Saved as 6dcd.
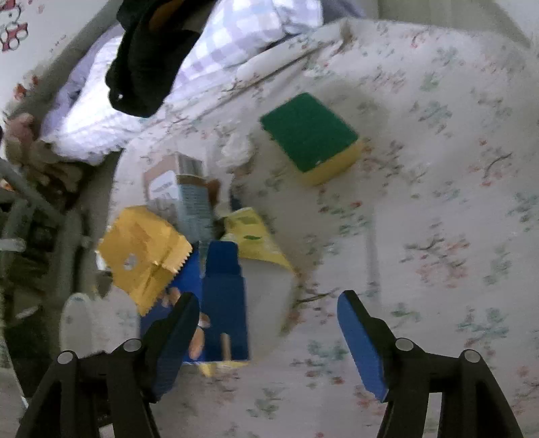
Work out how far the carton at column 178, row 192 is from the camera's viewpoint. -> 16.5cm
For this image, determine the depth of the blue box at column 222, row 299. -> 14.0cm
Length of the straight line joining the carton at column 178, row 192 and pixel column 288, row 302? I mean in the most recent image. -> 12.4cm
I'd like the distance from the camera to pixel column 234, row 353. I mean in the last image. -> 12.9cm
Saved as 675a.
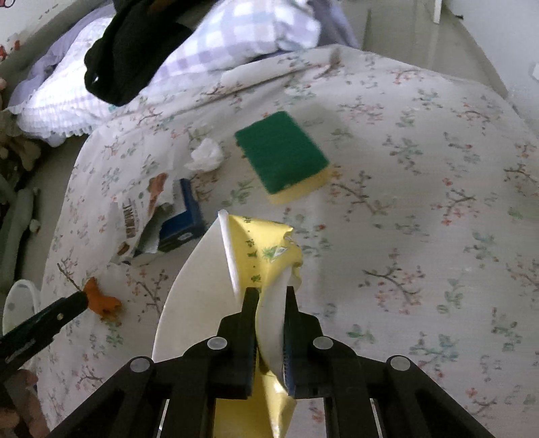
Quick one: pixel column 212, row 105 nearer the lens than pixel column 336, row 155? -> No
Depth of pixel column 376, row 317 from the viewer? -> 15.0cm
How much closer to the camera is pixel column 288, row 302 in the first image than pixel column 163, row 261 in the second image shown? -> 3.2cm
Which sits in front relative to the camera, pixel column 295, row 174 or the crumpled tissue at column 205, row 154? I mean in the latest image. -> Pixel column 295, row 174
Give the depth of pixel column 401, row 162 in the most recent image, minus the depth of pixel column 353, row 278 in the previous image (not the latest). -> 3.6cm
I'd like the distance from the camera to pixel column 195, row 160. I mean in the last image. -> 23.9cm
